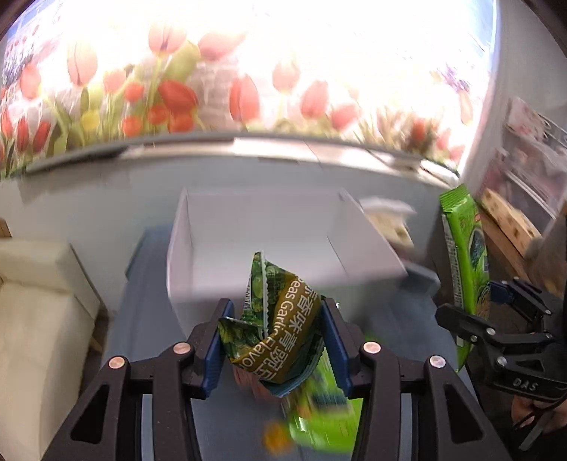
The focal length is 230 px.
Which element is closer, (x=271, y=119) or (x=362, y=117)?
(x=271, y=119)

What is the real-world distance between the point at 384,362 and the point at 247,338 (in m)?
0.05

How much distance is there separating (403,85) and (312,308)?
57.6cm

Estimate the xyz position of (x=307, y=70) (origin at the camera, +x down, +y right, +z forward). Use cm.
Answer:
(-31.9, 5.0, 37.5)

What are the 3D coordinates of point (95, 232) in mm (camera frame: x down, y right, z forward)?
(-4, -550, 507)

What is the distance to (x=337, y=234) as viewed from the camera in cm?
44.7

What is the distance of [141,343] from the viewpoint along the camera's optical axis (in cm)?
24.4

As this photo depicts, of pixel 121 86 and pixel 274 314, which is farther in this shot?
pixel 121 86

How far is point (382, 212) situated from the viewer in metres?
0.41

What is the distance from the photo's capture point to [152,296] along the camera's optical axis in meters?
0.31

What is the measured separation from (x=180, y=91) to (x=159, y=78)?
5.4 centimetres

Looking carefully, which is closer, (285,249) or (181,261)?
(181,261)

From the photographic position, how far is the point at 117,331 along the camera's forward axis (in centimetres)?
24.6

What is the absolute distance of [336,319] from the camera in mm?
91

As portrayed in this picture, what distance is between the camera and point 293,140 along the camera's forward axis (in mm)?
473

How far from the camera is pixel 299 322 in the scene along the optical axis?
0.10m

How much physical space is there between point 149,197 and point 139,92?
261 mm

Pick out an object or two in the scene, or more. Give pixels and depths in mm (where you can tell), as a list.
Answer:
- cream sofa [31,322]
- white open box [267,240]: 442 mm
- tulip-print blind [207,80]: 345 mm
- blurred bright green packet [319,416]: 172 mm
- blue table [140,315]: 278 mm
